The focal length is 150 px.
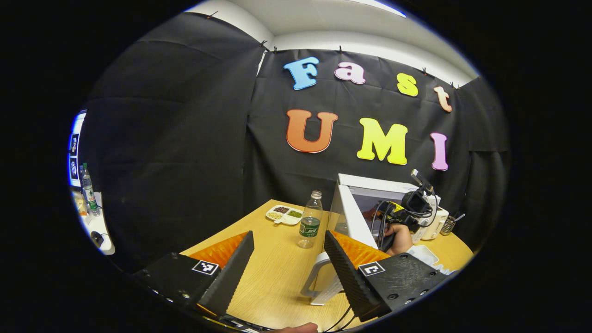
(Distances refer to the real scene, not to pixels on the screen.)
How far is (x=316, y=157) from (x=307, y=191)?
235 millimetres

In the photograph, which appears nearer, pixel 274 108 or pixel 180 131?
pixel 180 131

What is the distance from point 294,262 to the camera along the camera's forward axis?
1.115 feet

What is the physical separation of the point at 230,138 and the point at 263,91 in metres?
0.423

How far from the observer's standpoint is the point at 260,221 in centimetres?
55.1

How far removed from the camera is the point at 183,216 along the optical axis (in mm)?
574

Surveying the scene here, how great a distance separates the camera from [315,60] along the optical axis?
796 millimetres

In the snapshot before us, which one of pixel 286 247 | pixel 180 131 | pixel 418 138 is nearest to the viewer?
pixel 286 247

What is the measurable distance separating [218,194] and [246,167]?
0.254 m

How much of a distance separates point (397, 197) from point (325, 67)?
1.008m

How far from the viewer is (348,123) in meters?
0.811

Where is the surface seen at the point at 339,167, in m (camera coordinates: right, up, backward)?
(0.261, 0.006, -0.828)

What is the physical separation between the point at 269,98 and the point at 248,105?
14.7 cm

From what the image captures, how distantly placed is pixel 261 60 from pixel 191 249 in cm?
128.7

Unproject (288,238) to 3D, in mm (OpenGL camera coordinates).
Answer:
(-22, -276, -462)

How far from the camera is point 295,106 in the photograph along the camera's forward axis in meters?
0.849

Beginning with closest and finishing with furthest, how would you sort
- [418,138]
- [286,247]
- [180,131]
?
[286,247] < [180,131] < [418,138]

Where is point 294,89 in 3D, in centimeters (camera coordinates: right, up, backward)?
(-0.2, 59.2, -84.1)

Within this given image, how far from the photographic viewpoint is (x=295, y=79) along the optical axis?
832 millimetres

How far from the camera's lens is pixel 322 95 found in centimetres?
82.3

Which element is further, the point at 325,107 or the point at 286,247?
the point at 325,107

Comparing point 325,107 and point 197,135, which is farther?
point 325,107

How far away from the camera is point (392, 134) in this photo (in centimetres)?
75.2
